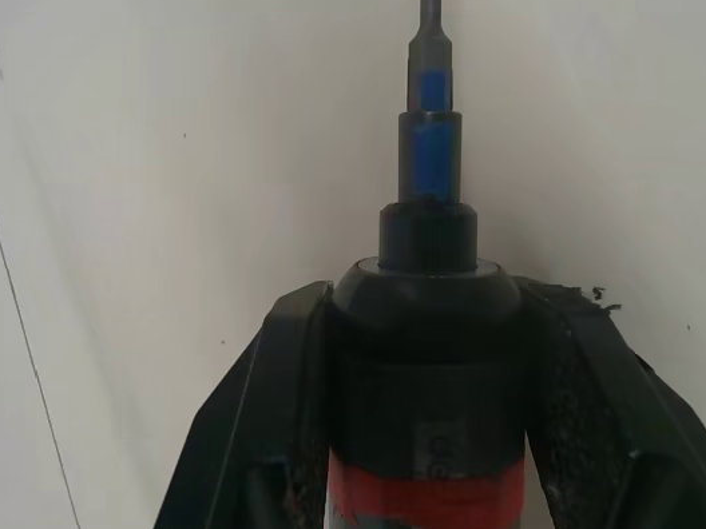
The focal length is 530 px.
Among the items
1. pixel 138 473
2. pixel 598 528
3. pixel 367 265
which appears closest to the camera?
pixel 598 528

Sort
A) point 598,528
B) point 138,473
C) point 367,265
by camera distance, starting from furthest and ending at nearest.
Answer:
point 138,473
point 367,265
point 598,528

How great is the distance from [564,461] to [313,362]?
3.6cm

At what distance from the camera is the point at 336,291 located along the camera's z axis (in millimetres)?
87

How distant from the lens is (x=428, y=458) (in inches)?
3.01

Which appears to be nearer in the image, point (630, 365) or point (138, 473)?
point (630, 365)

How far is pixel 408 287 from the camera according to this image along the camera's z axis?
0.255 ft

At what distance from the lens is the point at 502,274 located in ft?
0.279

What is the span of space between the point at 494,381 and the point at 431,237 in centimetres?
2.3

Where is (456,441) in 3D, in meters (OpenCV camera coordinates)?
(0.015, 0.026, 0.076)

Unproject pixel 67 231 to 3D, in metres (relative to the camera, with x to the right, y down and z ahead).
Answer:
(-0.096, -0.011, 0.180)

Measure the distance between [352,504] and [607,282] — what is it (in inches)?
2.36

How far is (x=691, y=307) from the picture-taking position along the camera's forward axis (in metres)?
0.092

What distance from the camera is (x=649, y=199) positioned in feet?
0.311

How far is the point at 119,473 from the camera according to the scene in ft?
0.594

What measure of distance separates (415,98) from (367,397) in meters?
0.047

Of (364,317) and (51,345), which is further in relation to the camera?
(51,345)

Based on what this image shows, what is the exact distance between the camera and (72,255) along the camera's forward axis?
180 millimetres

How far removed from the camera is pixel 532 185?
0.328 feet

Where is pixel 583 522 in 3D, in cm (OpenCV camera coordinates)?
(2.9, 3.2, 6.5)

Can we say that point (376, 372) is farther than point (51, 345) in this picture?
No

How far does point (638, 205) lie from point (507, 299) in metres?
0.037
